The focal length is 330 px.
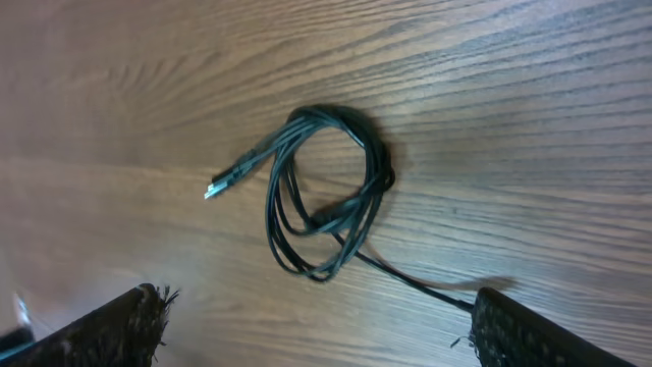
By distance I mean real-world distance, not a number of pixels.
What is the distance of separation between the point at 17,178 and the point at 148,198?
0.365 metres

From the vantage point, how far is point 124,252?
485mm

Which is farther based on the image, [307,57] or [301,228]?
[301,228]

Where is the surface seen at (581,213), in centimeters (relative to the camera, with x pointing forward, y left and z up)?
(21.8, -17.2, -2.1)

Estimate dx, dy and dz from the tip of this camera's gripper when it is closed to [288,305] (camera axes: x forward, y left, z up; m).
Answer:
(0.264, 0.037, -0.100)

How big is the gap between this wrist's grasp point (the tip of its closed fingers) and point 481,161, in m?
0.191

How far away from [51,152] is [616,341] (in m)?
0.710

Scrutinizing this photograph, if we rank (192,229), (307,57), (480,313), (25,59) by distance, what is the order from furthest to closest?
(25,59)
(192,229)
(307,57)
(480,313)

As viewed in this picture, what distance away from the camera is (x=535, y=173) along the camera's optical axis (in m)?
0.225

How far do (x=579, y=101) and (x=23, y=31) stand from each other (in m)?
0.666

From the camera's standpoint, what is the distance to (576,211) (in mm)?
219

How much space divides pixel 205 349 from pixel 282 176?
0.297m

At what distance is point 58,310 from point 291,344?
1.858ft

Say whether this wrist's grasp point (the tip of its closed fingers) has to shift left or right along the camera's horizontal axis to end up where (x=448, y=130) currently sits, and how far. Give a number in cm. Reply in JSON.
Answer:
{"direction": "right", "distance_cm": 9.3}

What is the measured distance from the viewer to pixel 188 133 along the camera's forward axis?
0.366 m

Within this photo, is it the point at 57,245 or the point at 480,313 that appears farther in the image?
the point at 57,245

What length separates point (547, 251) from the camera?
0.764 feet

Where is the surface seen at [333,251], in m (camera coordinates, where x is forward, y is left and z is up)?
(0.315, -0.010, -0.066)

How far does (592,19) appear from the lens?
0.194 m

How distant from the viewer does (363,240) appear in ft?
0.933

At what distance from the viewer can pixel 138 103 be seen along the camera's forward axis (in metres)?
0.394

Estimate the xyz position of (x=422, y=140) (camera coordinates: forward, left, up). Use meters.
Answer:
(0.254, -0.076, 0.032)

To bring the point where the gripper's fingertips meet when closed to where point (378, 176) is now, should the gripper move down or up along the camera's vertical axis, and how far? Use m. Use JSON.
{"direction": "up", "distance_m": 0.038}

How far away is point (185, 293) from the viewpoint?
439mm

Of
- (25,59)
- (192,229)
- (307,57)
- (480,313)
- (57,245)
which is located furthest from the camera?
(57,245)

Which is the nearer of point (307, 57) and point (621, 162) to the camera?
point (621, 162)

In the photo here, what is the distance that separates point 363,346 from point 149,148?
0.334 meters
